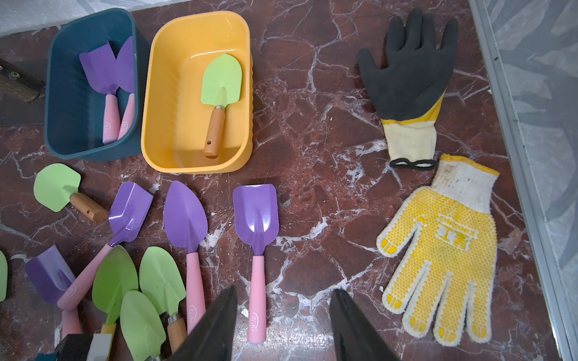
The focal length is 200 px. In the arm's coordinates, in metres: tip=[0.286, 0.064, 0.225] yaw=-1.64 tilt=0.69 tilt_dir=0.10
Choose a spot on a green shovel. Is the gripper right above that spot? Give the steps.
Green shovel: pixel (117, 279)
Spot straight below the gripper: (303, 249)
Error right in the image ≈ -0.301 m
Error up in the image ≈ -0.047 m
Image right, in the arm's axes = (cos(yaw), sin(yaw)) = (cos(-1.64), sin(-1.64)) = (-0.069, -0.998)
Image up, in the arm's axes = (-sin(yaw), cos(yaw)) = (0.998, -0.069)
Move = error right × image right + error up × image up = -0.301 × (-0.069, -0.998) + (-0.047) × (0.998, -0.069) = (-0.026, 0.304) m
Goal = tip + move = (0.286, 0.064) + (-0.026, 0.304) = (0.260, 0.368) m
Length of the move = √((-0.026)² + 0.304²) = 0.305 m
Lined up (within 0.02 m)? 0.305 ≥ 0.02, so no
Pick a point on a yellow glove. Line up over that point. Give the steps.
Yellow glove: pixel (446, 269)
Spot straight below the gripper: (303, 249)
Error right in the image ≈ 0.194 m
Error up in the image ≈ -0.022 m
Image right, in the arm's axes = (cos(yaw), sin(yaw)) = (cos(-1.64), sin(-1.64)) = (-0.069, -0.998)
Image up, in the arm's axes = (-sin(yaw), cos(yaw)) = (0.998, -0.069)
Move = error right × image right + error up × image up = 0.194 × (-0.069, -0.998) + (-0.022) × (0.998, -0.069) = (-0.035, -0.192) m
Goal = tip + move = (0.286, 0.064) + (-0.035, -0.192) = (0.251, -0.128) m
Length of the move = √((-0.035)² + (-0.192)²) = 0.195 m
Lined up before moving (within 0.02 m)? 0.195 ≥ 0.02, so no
